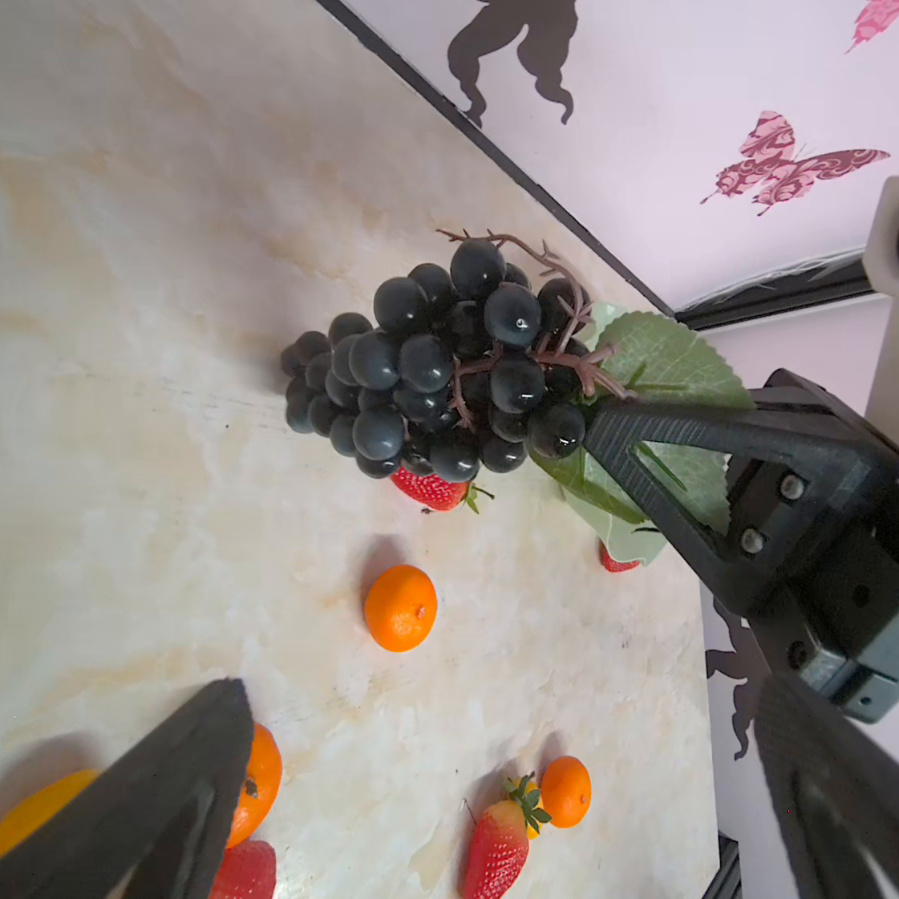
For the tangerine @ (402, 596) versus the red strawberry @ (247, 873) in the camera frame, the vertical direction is up.
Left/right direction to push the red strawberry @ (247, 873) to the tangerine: right.
